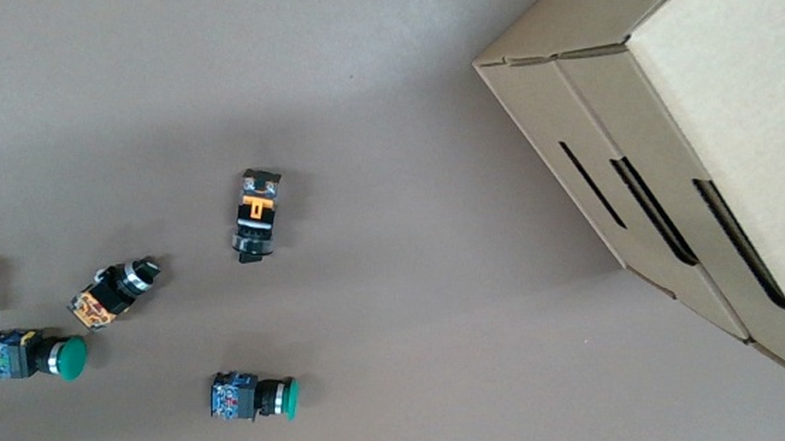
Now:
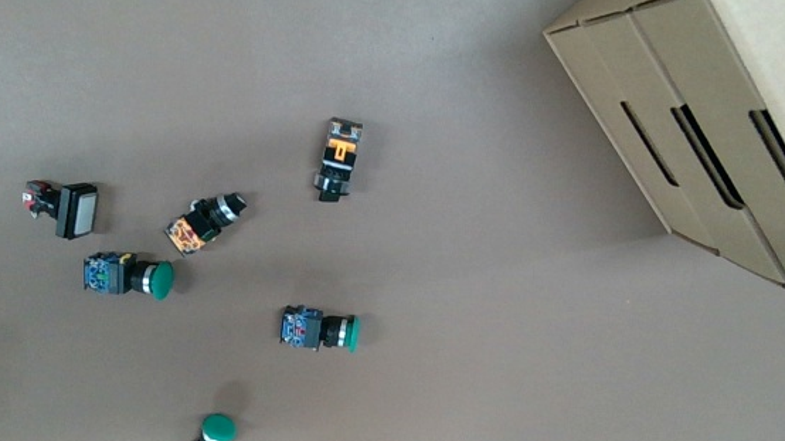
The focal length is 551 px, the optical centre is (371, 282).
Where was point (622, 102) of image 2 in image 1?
[561, 143]
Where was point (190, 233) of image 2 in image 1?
[97, 307]
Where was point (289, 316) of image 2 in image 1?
[219, 387]
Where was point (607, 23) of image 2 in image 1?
[533, 66]
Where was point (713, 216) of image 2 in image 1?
[667, 265]
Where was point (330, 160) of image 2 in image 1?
[246, 220]
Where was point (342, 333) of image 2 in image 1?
[278, 400]
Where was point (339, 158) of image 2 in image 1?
[255, 216]
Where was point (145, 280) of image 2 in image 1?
[51, 360]
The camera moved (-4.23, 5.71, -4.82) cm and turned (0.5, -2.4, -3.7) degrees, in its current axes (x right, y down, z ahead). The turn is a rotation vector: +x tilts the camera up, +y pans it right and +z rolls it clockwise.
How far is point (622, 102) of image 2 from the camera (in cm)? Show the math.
In image 1: (561, 143)
Lens distortion: small
Corrected for the turn = (561, 143) rotated by (-0.5, 2.4, 3.7) degrees = (595, 159)
Parallax in y = 159 - 102 = 57 px
Pixels from centre = 159 - 282 = -123 px
Depth = (focal length × move down - pixels from centre × move ahead) / parallax = (551 × 5.71 - (-123) × (-4.82)) / 57 = (3146.21 - 592.86) / 57 = 2553.35 / 57 = 44.8 cm
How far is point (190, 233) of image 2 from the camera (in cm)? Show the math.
In image 1: (97, 307)
Lens distortion: small
Corrected for the turn = (97, 307) rotated by (-0.5, 2.4, 3.7) degrees = (124, 295)
Parallax in x = 124 - 190 = -66 px
Pixels from centre = 124 - 371 = -247 px
Depth = (focal length × move right - pixels from centre × move ahead) / parallax = (551 × (-4.23) - (-247) × (-4.82)) / (-66) = (-2330.73 - 1190.54) / (-66) = -3521.27 / (-66) = 53.4 cm
